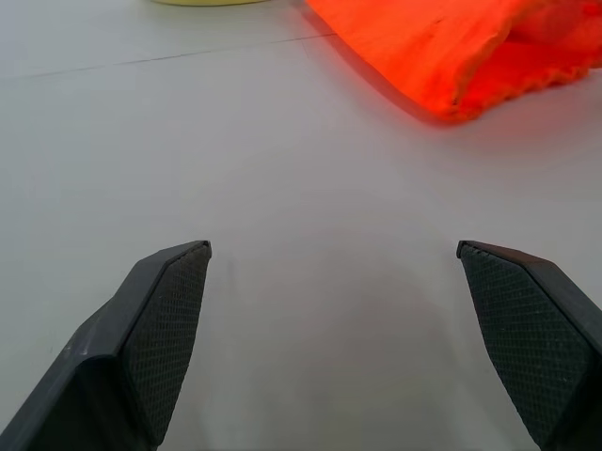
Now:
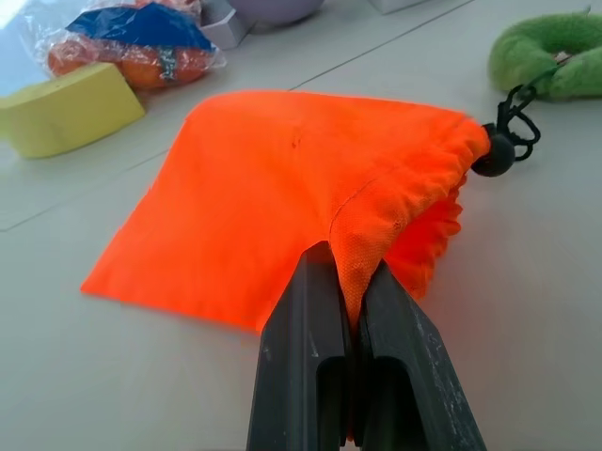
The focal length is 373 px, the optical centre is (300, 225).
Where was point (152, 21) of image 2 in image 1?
out of view
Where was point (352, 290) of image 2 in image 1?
moved
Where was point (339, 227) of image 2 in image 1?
moved
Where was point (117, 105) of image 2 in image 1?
out of view
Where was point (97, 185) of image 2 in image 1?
[251, 44]
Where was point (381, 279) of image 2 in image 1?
on the gripper
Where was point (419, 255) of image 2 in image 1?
moved
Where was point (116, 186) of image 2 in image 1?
[277, 50]
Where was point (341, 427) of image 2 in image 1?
on the gripper
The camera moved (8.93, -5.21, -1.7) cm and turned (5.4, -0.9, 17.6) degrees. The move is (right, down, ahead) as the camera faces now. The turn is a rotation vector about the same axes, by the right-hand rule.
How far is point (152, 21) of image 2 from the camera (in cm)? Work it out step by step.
In image 1: out of view, so can't triangulate
Depth ≈ 33.8 cm
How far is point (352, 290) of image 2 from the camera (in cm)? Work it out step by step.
In image 1: it moved, so can't triangulate
Depth ≈ 7.1 cm
